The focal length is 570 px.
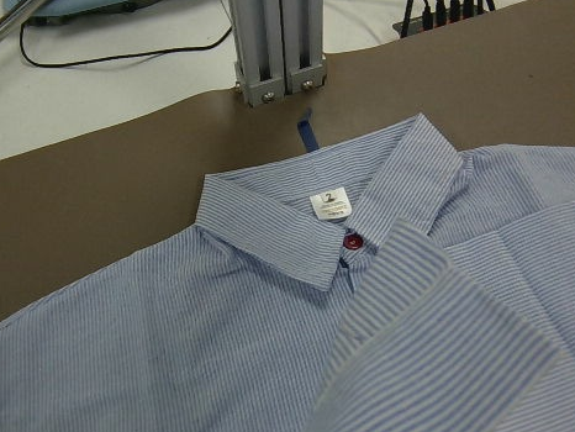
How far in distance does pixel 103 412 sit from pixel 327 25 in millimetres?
498

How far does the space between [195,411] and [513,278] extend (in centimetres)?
21.6

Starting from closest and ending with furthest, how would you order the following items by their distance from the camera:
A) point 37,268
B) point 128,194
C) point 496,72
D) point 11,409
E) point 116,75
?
point 11,409 → point 37,268 → point 128,194 → point 496,72 → point 116,75

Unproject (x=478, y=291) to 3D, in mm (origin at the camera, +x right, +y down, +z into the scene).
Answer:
(61, 24, 185)

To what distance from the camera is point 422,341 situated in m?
0.175

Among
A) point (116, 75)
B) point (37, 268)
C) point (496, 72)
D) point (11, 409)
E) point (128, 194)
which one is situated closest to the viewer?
point (11, 409)

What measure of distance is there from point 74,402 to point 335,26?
0.498m

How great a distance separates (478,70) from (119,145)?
292 mm

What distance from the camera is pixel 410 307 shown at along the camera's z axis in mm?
182

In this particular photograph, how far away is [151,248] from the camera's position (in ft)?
1.289

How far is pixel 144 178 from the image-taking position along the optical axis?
0.429 metres

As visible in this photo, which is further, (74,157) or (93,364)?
(74,157)

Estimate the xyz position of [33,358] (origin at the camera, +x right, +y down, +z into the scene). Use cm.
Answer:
(-16.2, 9.1, 35.3)

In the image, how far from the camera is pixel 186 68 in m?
0.643

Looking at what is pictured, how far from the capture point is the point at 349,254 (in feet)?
1.251

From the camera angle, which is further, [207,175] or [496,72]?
[496,72]

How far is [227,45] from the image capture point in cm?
65.9

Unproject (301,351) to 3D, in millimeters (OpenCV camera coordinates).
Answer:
(9, 83, 350)

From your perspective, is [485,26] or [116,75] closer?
[485,26]

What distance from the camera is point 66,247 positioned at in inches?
15.72

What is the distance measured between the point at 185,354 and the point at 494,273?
0.204 metres

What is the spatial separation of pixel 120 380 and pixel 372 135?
0.248 m

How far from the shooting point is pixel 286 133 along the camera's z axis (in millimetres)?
443
